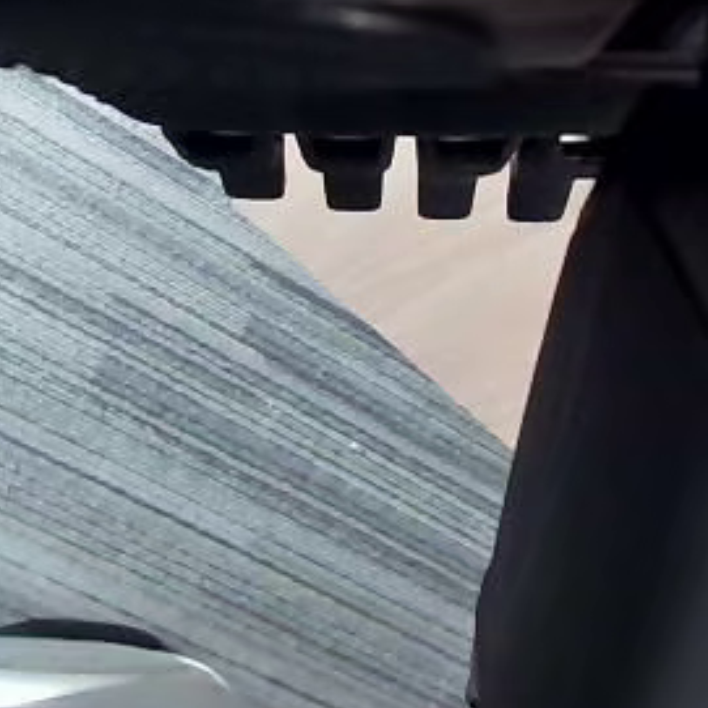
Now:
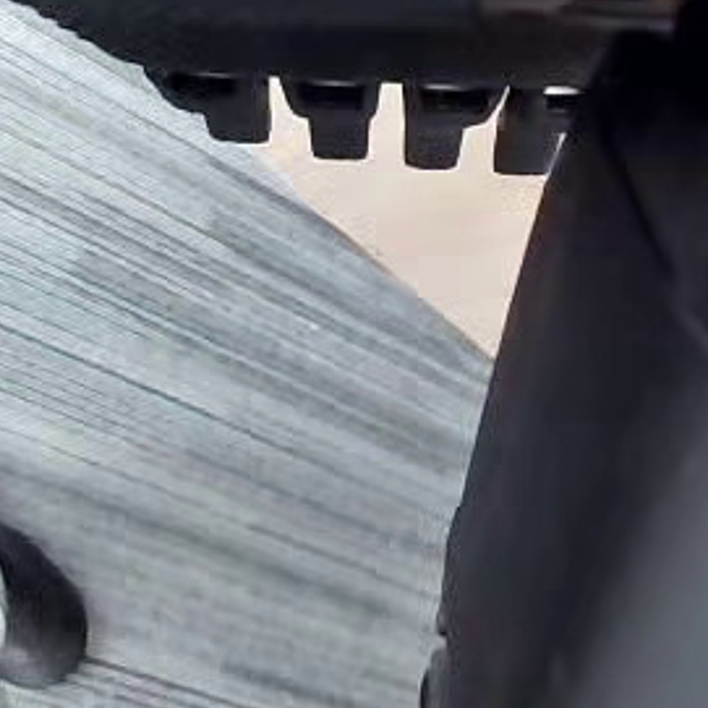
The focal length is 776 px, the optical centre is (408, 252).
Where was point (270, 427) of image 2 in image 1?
[295, 561]
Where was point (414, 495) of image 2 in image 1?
[456, 647]
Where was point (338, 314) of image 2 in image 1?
[377, 433]
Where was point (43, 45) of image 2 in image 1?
[80, 140]
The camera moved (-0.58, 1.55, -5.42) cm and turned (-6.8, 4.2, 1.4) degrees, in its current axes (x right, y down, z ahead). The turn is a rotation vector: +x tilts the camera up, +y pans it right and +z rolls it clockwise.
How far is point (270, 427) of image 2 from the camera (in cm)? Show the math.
Same point in image 1: (295, 561)
Lens distortion: small
Without the rotation = (295, 561) rotated by (6.8, -4.2, -1.4) degrees = (248, 465)
Shift in y = 465 − 427 = 38 px
Pixels from centre = 465 − 252 = 213 px
Depth = (focal length × move down − pixels from centre × move ahead) / shift = (776 × 1.55 − 213 × (-5.42)) / 38 = (1202.8 − (-1154.46)) / 38 = 2357.26 / 38 = 62.0 cm
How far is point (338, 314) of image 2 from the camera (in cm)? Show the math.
Same point in image 1: (377, 433)
Lens distortion: small
Without the rotation = (377, 433) rotated by (6.8, -4.2, -1.4) degrees = (324, 340)
Shift in y = 340 − 314 = 26 px
Pixels from centre = 340 − 252 = 88 px
Depth = (focal length × move down − pixels from centre × move ahead) / shift = (776 × 1.55 − 88 × (-5.42)) / 26 = (1202.8 − (-476.96)) / 26 = 1679.76 / 26 = 64.6 cm
